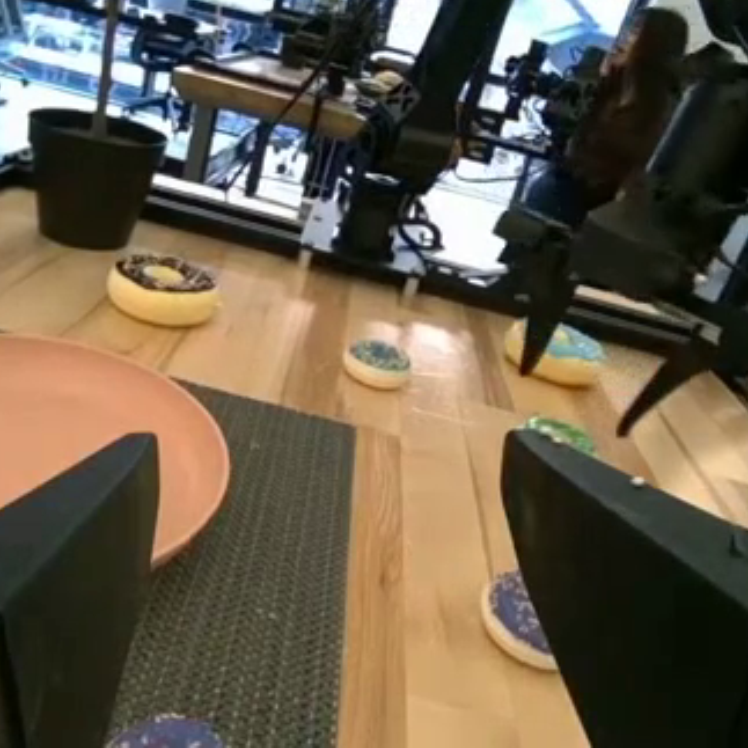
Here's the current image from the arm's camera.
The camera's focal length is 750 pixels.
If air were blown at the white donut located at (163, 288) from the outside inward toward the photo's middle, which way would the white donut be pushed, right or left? right
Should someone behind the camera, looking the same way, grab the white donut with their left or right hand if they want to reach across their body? right
